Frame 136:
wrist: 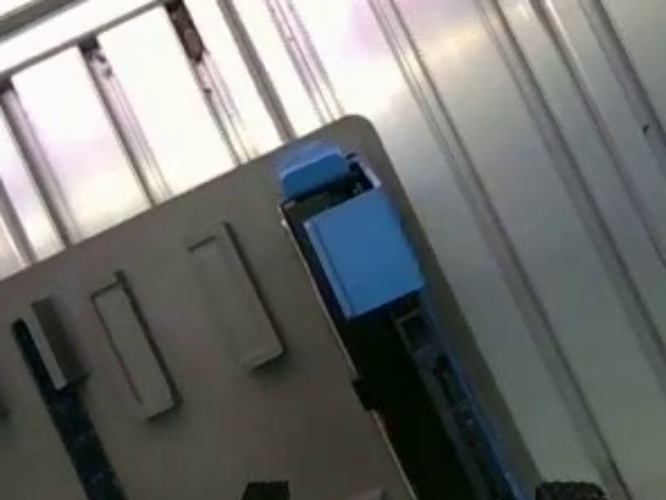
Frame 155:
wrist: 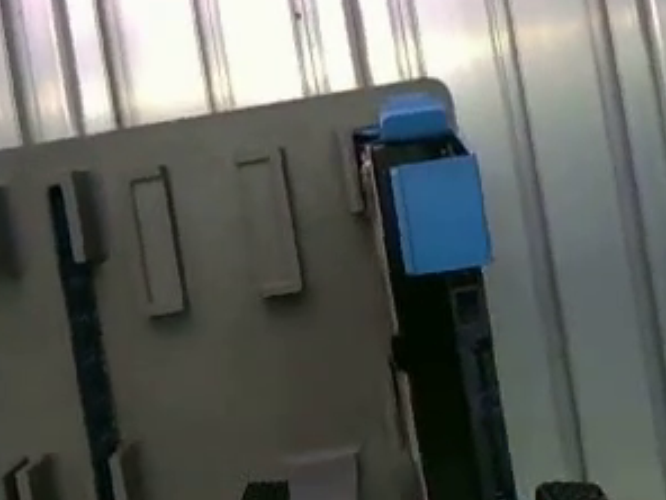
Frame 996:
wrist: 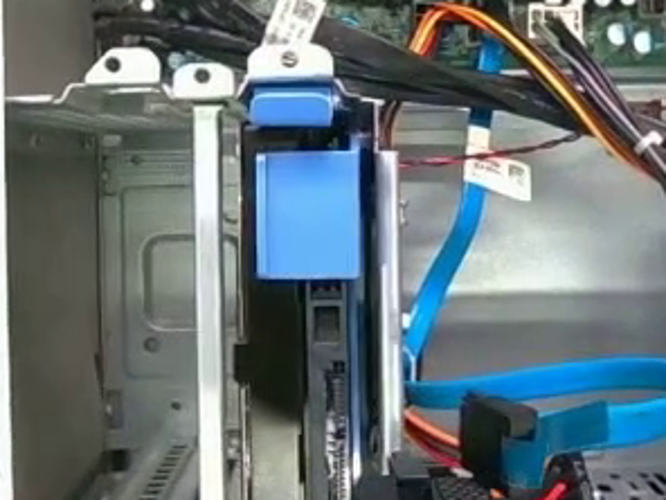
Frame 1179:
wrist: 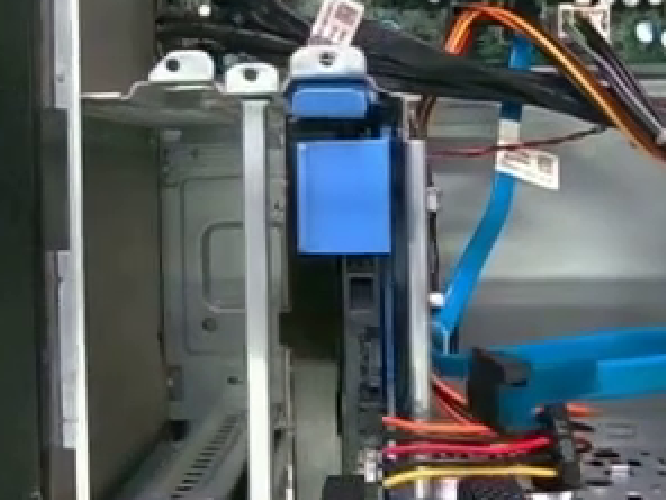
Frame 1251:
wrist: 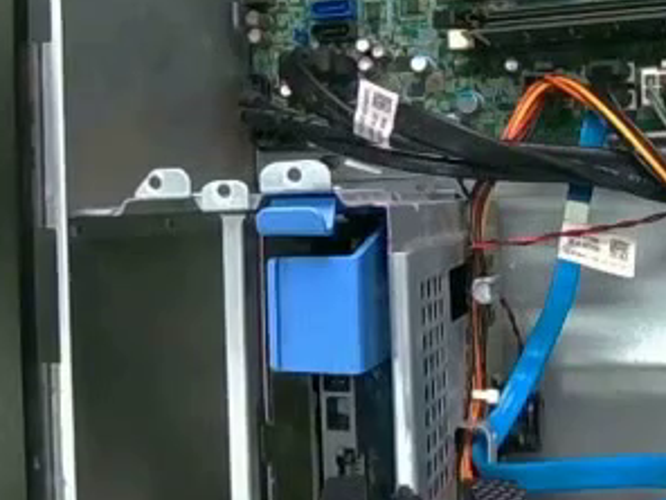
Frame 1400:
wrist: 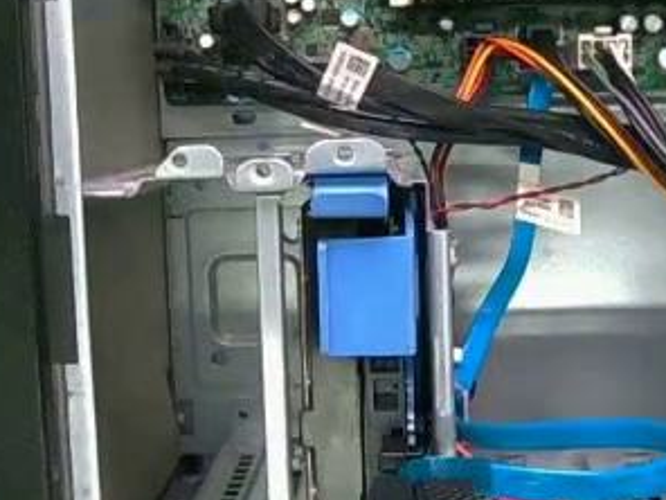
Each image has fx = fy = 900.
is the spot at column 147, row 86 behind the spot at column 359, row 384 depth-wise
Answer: Yes.
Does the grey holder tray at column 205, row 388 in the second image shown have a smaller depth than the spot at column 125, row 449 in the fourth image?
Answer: No.
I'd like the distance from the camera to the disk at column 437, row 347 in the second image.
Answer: 0.215 m.
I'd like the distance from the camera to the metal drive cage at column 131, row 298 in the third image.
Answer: 0.341 m.
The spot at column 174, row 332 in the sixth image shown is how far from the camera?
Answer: 0.362 m.
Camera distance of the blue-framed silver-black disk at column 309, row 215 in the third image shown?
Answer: 0.185 m.
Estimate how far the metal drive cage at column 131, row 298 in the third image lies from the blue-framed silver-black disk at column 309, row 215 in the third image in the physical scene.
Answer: 0.174 m.
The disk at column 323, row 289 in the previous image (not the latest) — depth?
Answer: 0.204 m.
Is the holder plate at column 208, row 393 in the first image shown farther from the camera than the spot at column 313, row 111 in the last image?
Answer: Yes.
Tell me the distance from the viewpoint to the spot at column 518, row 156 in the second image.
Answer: 0.367 m.
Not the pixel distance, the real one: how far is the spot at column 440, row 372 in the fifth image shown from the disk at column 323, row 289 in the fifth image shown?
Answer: 0.054 m.
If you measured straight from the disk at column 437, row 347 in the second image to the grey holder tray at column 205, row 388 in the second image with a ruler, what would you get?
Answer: 0.173 m.
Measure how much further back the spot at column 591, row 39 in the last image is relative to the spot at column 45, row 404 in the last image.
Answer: 0.109 m.
